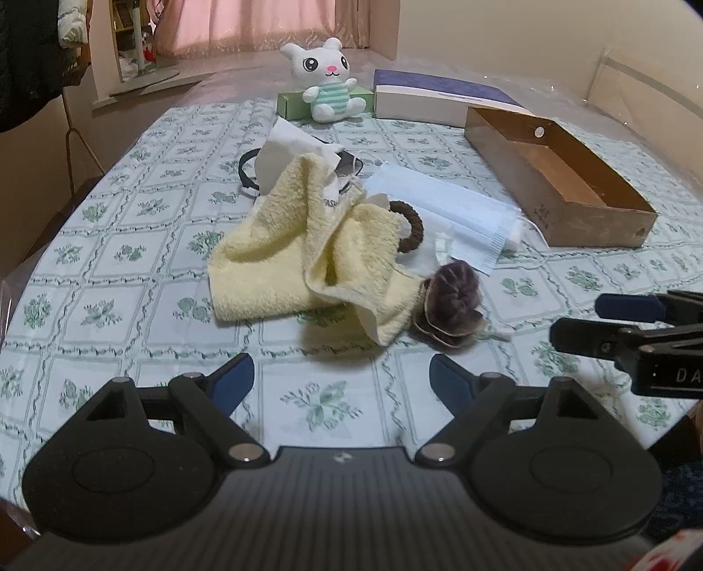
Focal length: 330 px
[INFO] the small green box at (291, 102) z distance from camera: 569 mm
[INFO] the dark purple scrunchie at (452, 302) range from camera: 232 mm
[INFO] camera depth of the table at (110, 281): 277 mm
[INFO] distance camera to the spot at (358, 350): 243 mm
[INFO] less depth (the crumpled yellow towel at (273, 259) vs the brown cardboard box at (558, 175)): the crumpled yellow towel
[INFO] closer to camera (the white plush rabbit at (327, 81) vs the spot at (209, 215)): the spot at (209, 215)
